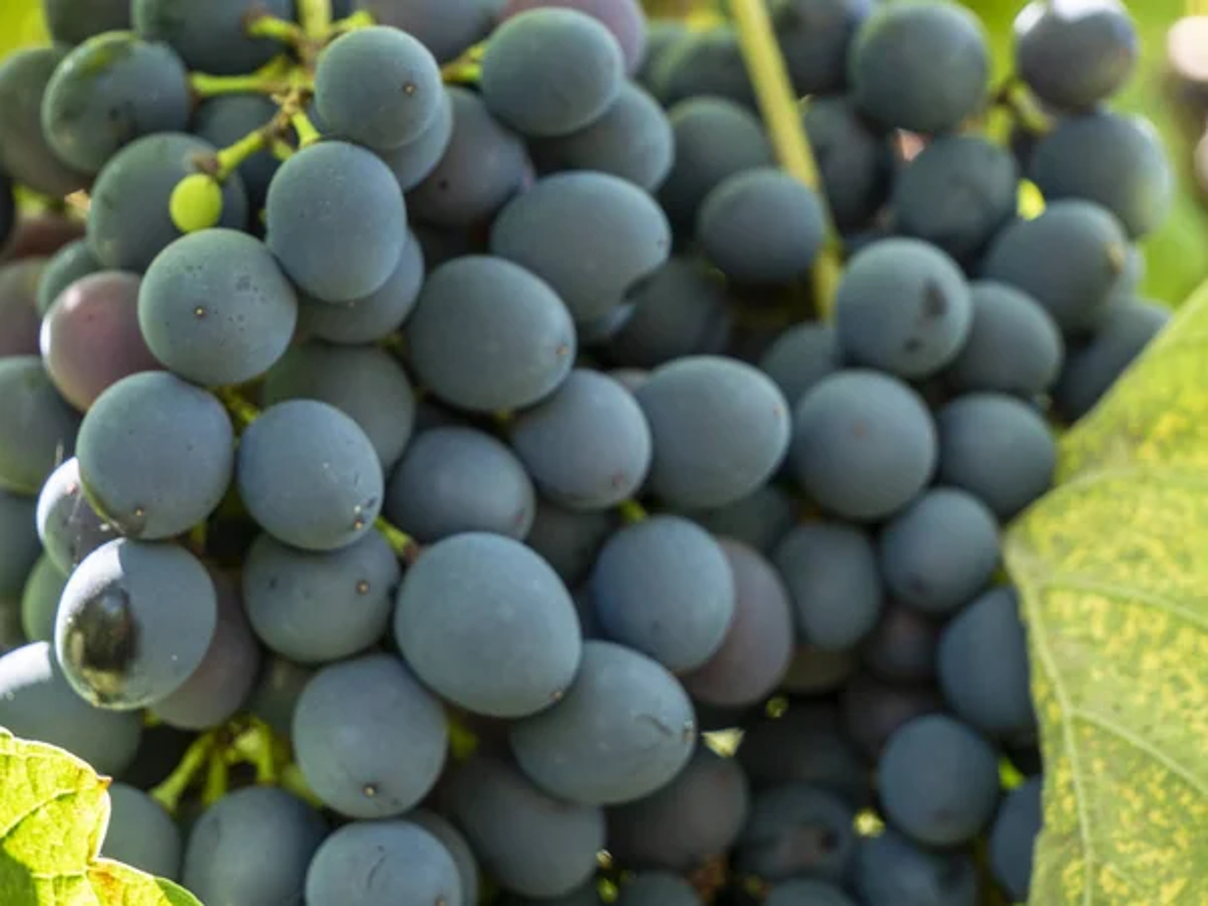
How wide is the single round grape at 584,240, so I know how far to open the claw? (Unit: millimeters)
17 millimeters
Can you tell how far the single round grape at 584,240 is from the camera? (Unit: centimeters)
21.2 centimeters
